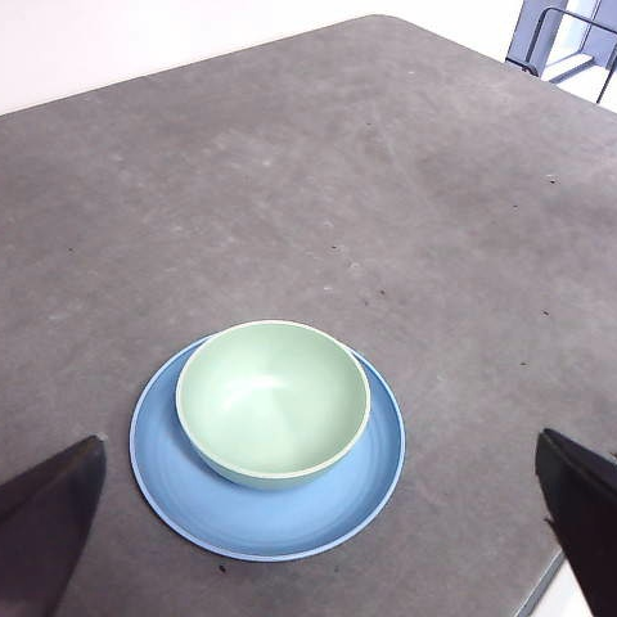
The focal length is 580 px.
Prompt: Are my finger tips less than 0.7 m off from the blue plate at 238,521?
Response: Yes

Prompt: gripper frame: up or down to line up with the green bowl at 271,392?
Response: Down

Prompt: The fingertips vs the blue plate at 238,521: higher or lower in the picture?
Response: Higher

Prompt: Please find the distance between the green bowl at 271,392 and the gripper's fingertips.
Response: 35.8 cm

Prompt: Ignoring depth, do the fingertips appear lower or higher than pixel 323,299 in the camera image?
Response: Lower

